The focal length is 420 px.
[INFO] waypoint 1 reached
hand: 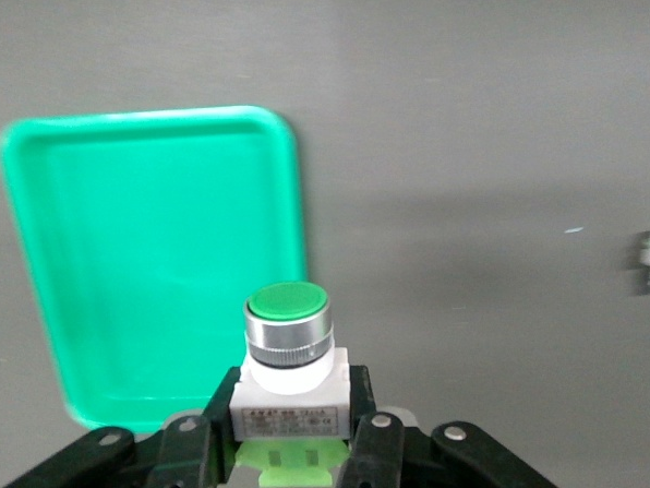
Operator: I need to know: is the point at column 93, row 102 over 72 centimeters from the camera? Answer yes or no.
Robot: No.
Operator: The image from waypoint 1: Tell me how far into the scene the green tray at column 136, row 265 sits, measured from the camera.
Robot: Approximately 43.3 centimeters.
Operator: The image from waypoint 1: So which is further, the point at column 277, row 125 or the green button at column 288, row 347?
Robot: The point at column 277, row 125.
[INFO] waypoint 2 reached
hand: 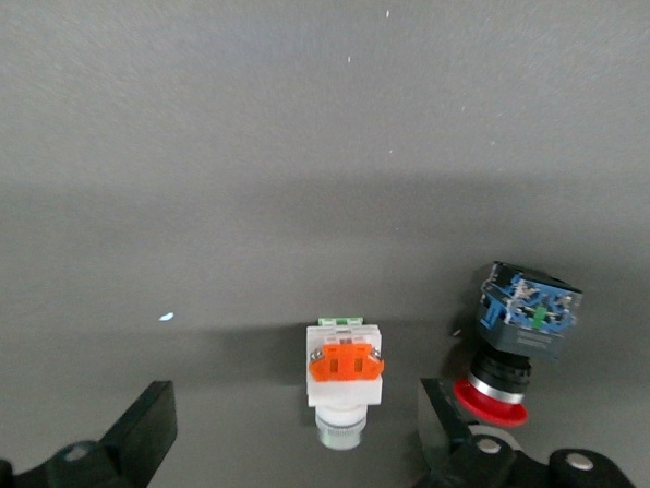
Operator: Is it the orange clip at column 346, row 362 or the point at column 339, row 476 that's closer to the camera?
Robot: The orange clip at column 346, row 362.
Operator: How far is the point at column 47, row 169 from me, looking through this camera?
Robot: Approximately 19.4 centimeters.
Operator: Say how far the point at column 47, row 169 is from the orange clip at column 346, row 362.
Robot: Approximately 16.5 centimeters.
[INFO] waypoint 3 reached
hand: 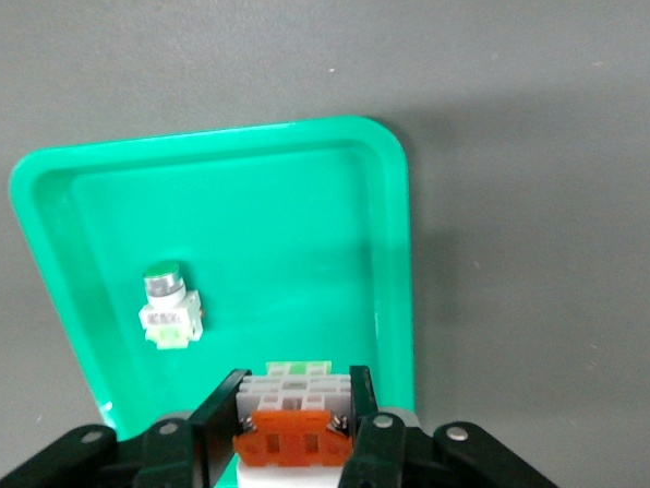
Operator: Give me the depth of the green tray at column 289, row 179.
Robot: Approximately 29.9 centimeters.
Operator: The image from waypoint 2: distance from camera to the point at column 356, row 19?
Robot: Approximately 18.4 centimeters.
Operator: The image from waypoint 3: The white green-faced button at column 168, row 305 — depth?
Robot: Approximately 31.2 centimeters.
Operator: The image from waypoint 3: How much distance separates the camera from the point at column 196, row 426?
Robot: Approximately 11.5 centimeters.
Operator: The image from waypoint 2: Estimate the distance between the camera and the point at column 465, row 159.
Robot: Approximately 20.5 centimeters.
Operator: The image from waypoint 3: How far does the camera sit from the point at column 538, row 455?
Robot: Approximately 40.1 centimeters.
